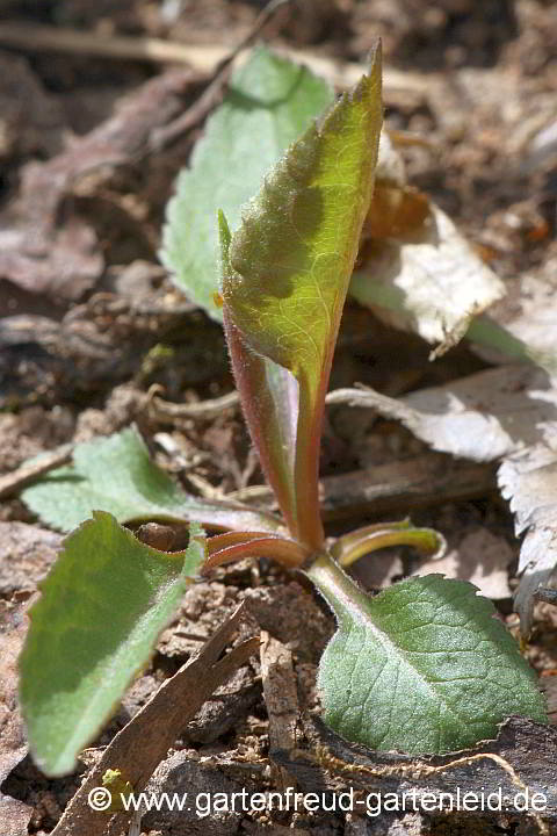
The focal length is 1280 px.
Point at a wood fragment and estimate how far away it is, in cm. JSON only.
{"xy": [392, 487], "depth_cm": 22.3}
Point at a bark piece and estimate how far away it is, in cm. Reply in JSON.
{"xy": [280, 700], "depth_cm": 19.0}
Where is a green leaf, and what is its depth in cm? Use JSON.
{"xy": [306, 267], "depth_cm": 17.8}
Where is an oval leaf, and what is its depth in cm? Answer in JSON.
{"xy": [94, 634], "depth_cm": 17.0}
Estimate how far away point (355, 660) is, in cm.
18.6
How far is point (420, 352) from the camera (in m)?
0.243
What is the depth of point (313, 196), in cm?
17.1
